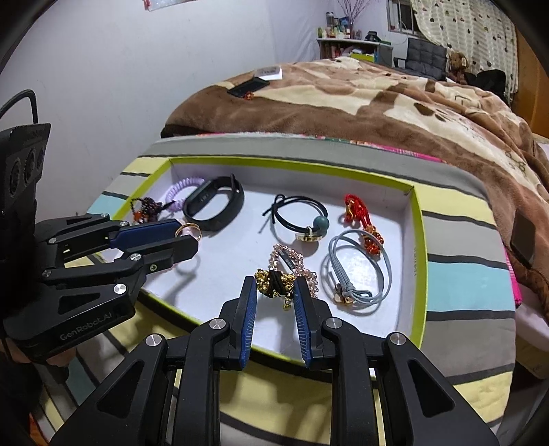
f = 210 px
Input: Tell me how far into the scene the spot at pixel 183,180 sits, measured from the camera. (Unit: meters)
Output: 0.238 m
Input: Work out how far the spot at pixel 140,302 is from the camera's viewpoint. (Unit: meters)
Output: 0.148 m
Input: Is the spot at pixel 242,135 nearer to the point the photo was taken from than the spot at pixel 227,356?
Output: no
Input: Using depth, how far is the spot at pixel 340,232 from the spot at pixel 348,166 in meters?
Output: 0.098 m
